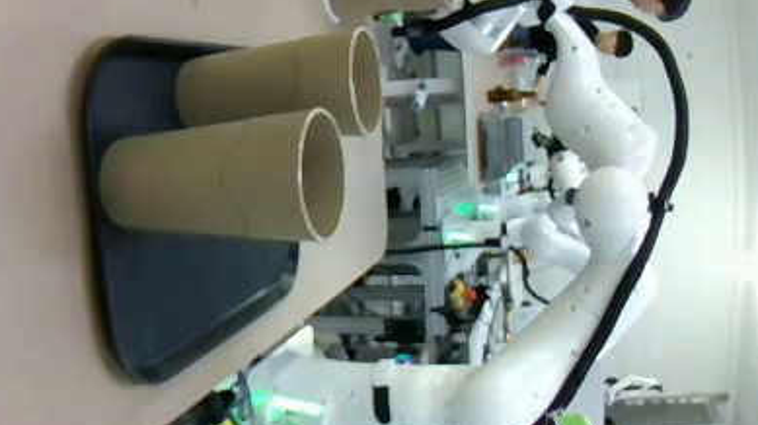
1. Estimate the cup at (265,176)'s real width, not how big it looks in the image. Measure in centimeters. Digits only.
7.2
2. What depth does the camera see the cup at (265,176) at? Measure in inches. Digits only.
16.6
